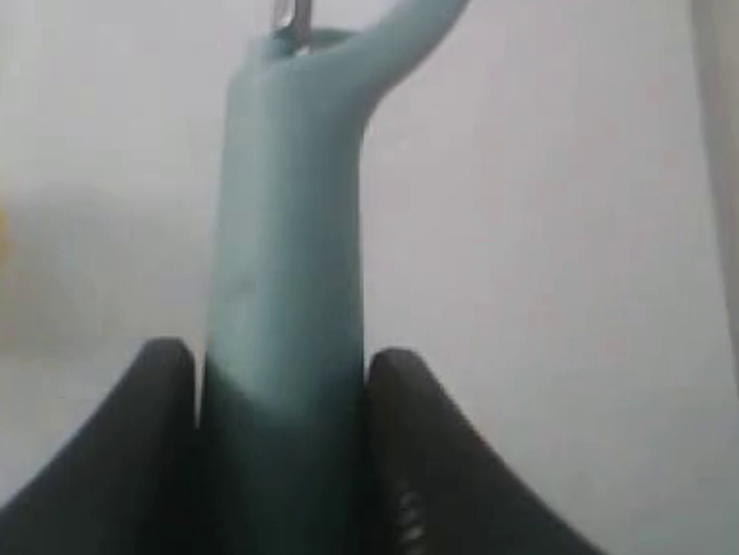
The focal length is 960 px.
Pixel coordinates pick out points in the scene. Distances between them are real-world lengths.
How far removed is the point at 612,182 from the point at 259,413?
40.3 centimetres

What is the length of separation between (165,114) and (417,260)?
12.7 centimetres

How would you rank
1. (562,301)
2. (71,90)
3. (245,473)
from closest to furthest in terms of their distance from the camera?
(245,473), (71,90), (562,301)

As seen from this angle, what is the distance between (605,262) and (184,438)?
0.380 m

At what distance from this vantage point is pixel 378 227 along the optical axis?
42.5cm

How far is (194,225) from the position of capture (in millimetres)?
394

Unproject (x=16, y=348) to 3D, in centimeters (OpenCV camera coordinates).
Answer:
(-13.1, 2.7, 35.5)

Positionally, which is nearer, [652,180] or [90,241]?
[90,241]

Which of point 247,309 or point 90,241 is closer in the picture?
point 247,309

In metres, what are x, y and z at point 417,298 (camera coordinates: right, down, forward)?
(0.020, 0.009, 0.422)

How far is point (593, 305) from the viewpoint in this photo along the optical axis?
1.488ft

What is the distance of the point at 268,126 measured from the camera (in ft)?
0.370

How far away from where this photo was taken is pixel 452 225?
17.29 inches

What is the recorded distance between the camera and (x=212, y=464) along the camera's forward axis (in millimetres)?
103

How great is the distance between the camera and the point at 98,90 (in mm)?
396

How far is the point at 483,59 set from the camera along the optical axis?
474mm

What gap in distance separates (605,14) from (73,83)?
11.09 inches

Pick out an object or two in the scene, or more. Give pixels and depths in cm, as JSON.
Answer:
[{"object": "peeler", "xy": [286, 233], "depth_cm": 10.8}]
